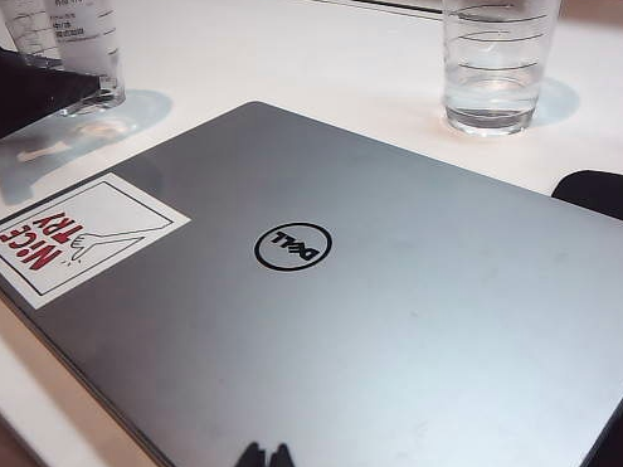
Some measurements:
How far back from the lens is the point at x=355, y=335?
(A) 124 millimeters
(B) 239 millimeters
(B) 239 millimeters
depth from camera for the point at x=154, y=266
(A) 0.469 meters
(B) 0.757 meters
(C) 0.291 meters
(C) 0.291 meters
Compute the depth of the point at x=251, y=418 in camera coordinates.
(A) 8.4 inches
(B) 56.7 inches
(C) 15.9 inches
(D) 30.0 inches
(A) 8.4 inches
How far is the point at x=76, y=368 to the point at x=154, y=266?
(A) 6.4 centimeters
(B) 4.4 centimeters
(A) 6.4 centimeters
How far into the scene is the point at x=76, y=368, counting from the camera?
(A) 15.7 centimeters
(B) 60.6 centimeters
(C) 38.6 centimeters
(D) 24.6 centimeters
(D) 24.6 centimeters
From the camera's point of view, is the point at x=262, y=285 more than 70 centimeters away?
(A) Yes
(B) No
(B) No
